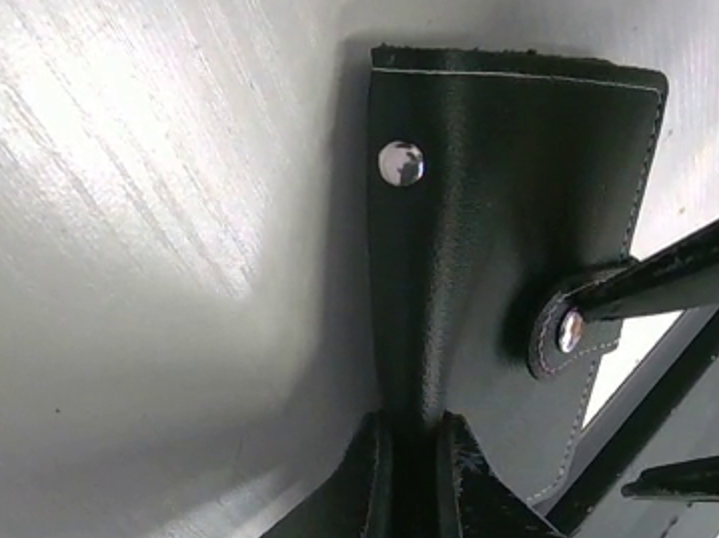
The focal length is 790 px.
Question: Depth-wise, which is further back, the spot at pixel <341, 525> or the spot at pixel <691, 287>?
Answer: The spot at pixel <691, 287>

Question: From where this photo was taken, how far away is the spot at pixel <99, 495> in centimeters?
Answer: 12.1 cm

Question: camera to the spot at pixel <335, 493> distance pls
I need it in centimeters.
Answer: 10.2 cm

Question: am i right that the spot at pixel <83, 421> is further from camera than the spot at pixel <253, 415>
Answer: No

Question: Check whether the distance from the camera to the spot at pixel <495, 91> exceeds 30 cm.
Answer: No

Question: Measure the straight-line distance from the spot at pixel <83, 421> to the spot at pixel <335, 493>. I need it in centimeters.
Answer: 3.9 cm

